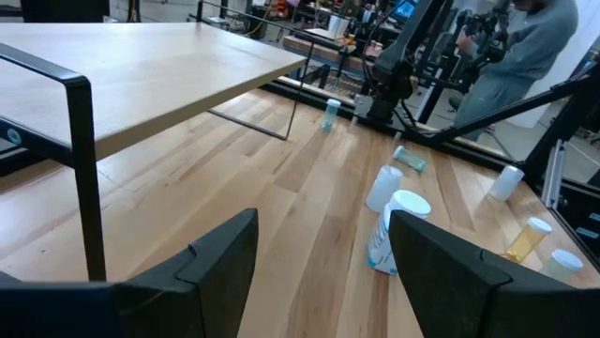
Ignoring sideways offset, the white cap at (567, 259) is ahead of the fingertips along the gripper's axis by 0.185 meters.
To reach the white cap at (567, 259), the hand has to go right.
